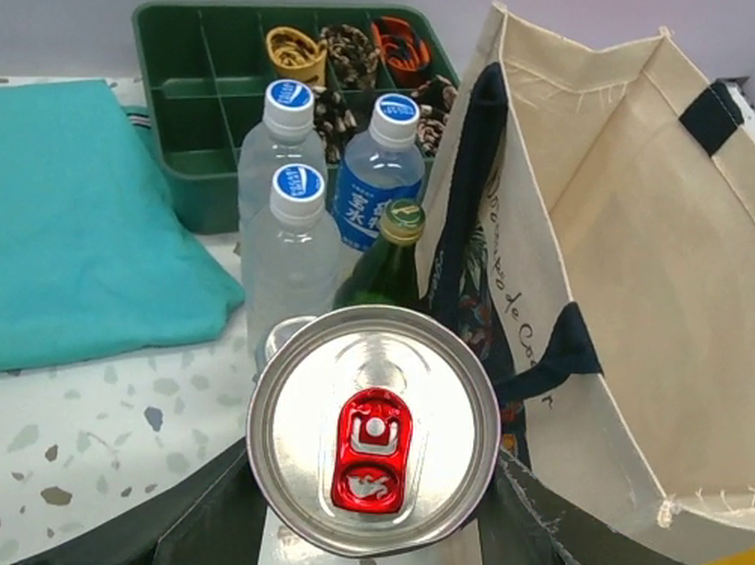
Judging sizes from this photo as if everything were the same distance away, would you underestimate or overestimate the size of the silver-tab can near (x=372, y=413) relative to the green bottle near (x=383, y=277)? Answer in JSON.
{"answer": "overestimate"}
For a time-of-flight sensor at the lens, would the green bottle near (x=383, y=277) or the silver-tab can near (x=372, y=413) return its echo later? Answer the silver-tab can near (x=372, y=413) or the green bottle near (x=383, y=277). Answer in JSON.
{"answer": "the green bottle"}
